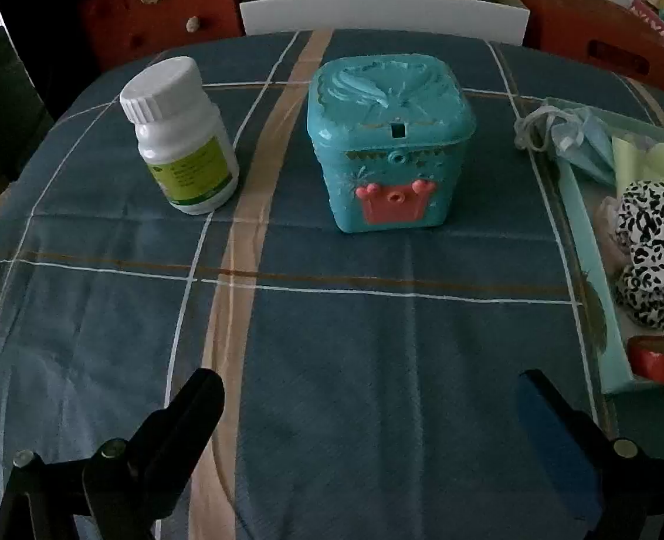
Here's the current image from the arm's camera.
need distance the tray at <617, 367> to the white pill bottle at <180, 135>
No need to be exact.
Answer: about 27 centimetres
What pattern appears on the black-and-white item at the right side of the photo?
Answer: An animal-print spotted pattern
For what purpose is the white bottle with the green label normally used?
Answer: Holding pills or tablets
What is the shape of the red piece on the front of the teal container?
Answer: The red piece is shaped like a crown.
